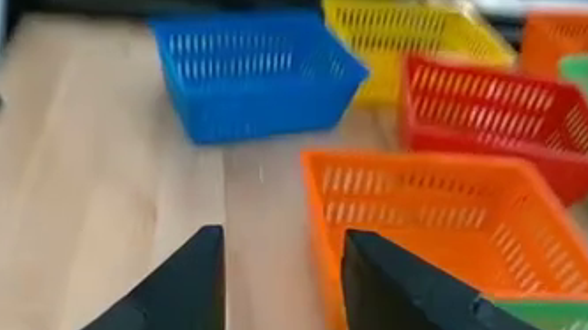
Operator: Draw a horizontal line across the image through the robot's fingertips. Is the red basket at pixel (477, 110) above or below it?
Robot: In the image, the red basket at pixel (477, 110) is above the robot's fingertips.
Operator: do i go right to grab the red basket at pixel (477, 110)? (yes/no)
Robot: yes
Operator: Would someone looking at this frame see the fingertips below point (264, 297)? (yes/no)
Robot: No.
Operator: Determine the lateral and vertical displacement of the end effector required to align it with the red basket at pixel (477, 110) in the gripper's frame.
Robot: Go 7.6 inches to the right and 3.3 inches down.
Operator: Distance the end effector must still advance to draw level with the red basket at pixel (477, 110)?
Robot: Something like 14.5 inches.
